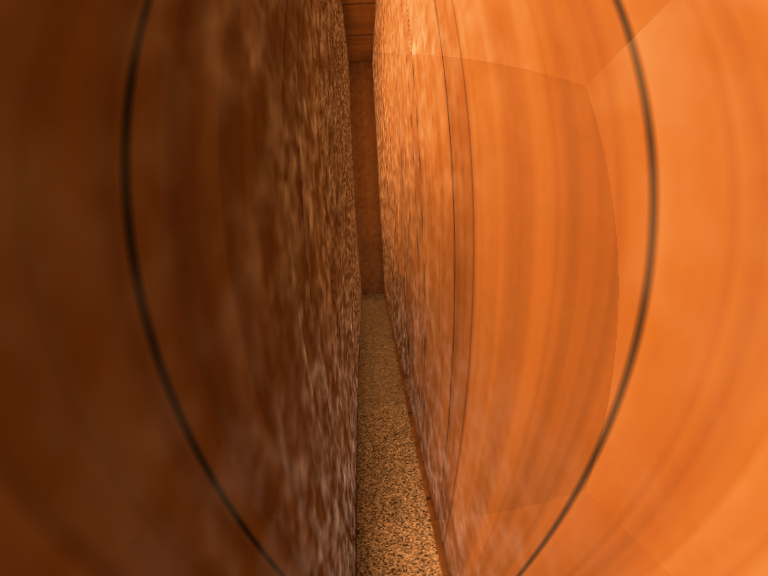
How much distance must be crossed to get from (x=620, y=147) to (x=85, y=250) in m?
0.269

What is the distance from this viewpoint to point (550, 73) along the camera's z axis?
0.556ft

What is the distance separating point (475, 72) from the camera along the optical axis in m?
0.308

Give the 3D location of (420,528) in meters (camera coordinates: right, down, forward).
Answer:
(0.114, 0.750, 0.716)

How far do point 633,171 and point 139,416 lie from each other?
0.924 ft

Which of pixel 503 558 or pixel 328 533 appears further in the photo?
pixel 328 533

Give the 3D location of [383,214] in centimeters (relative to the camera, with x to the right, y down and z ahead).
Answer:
(-0.4, -65.0, 258.8)

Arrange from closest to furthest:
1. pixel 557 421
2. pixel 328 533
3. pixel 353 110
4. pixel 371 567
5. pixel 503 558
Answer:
pixel 557 421, pixel 503 558, pixel 328 533, pixel 371 567, pixel 353 110

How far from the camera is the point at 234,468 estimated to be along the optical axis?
6.63 inches

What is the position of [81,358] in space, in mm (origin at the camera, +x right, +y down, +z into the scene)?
(-110, 26, 66)

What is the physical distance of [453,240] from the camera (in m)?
0.519

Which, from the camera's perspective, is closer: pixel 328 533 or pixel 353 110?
pixel 328 533

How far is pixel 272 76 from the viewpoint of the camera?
28.8cm

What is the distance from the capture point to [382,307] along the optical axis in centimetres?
281.9

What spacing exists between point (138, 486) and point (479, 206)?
0.429m

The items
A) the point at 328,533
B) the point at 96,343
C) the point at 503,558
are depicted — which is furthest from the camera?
the point at 328,533

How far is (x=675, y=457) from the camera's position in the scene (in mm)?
85

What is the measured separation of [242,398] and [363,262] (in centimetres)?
301.2

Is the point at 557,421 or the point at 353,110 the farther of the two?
the point at 353,110

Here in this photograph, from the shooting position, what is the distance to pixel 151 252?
0.116 m

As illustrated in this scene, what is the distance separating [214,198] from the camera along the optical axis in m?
0.183

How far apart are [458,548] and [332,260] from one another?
0.844 m

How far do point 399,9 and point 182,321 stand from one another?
1176mm
